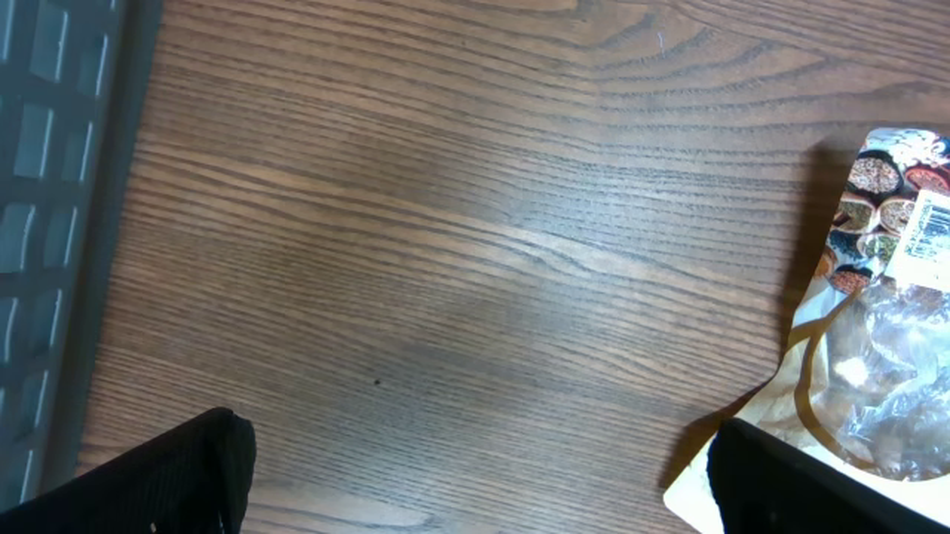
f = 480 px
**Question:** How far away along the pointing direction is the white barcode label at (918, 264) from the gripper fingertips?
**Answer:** ~11.4 cm

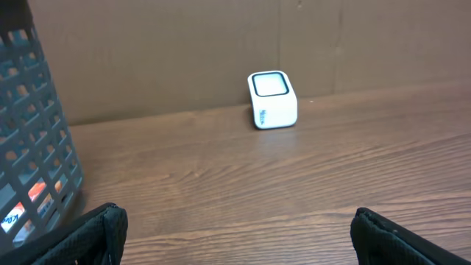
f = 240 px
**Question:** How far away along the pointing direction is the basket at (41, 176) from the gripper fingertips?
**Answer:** ~13.8 cm

